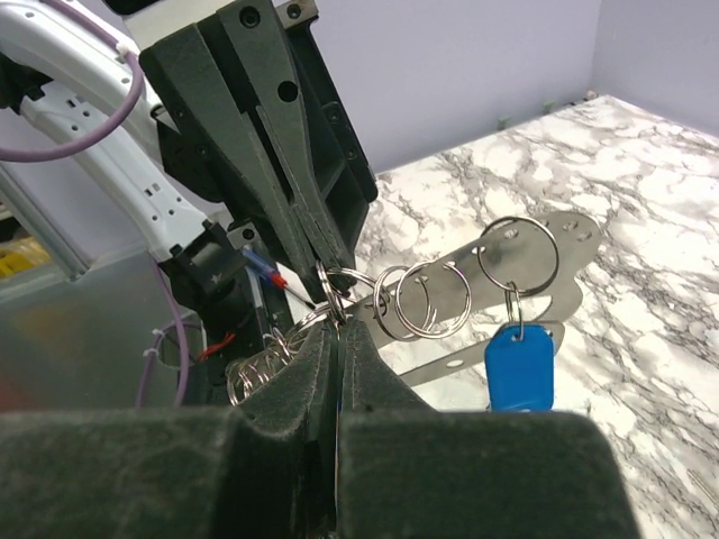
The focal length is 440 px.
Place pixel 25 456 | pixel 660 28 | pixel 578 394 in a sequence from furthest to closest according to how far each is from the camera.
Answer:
pixel 660 28 → pixel 578 394 → pixel 25 456

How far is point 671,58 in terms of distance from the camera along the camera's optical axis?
28.28 inches

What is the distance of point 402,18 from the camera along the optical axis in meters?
0.709

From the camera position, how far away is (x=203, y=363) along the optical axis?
0.550 m

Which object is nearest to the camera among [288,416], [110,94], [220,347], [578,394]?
[288,416]

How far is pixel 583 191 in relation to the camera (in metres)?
0.650

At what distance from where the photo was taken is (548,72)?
0.854m

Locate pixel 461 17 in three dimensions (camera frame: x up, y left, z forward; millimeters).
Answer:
(432, -166, 737)

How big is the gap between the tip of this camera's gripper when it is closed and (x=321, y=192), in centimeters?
5.5

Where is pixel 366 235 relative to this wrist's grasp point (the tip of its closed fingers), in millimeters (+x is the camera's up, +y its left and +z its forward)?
(77, -12, 529)

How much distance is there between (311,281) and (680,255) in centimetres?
55.5

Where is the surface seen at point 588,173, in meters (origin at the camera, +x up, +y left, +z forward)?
(0.155, -0.351, 0.681)

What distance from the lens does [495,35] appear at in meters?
0.776

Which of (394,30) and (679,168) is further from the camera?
(394,30)

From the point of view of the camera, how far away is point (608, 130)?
757 mm

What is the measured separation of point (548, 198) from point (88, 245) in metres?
0.766

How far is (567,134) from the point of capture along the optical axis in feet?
2.537

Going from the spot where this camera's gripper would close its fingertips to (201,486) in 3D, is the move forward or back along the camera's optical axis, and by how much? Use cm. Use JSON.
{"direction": "back", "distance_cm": 11.2}

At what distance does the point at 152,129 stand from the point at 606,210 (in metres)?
0.573

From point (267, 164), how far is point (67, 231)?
2.408 ft

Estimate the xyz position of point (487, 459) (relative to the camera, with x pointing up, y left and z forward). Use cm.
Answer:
(-1.3, -0.9, 3.1)

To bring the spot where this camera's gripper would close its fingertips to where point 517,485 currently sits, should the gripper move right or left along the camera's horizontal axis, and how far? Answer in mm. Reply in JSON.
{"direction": "right", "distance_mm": 16}

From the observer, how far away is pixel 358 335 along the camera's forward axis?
122 millimetres

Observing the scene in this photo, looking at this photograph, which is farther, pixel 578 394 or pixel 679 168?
pixel 679 168

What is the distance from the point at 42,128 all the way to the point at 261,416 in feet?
1.551

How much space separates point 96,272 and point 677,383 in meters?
0.837

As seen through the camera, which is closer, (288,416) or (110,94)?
(288,416)
